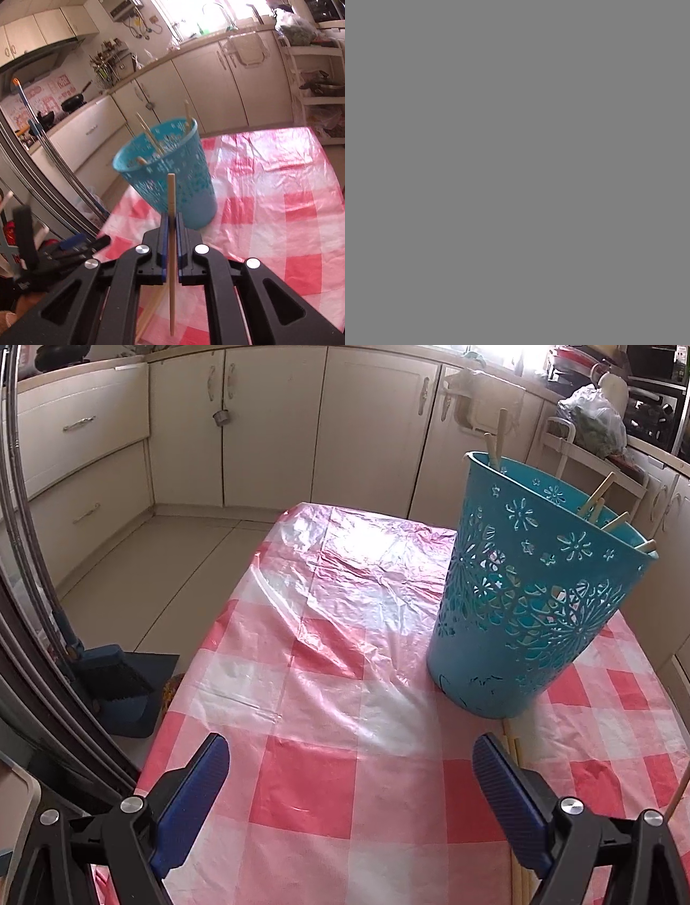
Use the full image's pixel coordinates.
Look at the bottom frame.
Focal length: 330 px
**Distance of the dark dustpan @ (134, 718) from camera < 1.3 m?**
yep

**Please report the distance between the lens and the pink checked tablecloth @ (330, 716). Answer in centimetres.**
20.5 cm

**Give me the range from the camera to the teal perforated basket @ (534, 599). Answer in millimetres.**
147 mm

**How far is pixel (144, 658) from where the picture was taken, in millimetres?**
712 mm

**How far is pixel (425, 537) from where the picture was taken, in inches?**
16.2 in

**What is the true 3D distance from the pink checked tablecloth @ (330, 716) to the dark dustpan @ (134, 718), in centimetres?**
53.4 cm

